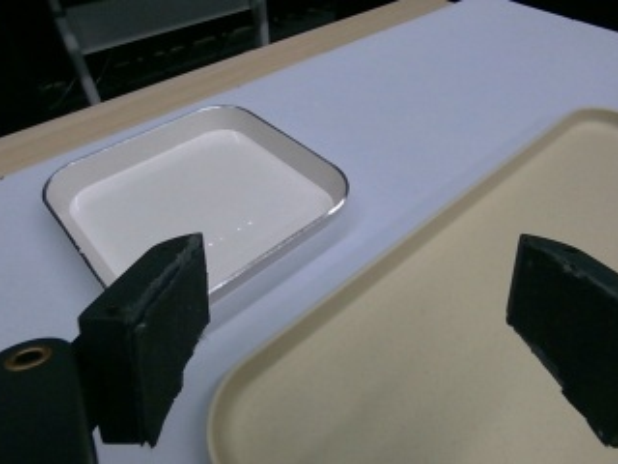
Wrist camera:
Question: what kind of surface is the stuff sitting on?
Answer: a white tabletop

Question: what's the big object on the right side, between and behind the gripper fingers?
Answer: It's a beige tray with rounded corners and a raised rim.

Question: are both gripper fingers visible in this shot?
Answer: Yes, both dark fingers are visible, one on each side.

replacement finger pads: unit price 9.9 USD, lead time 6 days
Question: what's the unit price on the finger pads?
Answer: 9.9 USD

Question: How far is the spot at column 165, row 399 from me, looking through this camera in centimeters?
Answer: That's 7.6 cm.

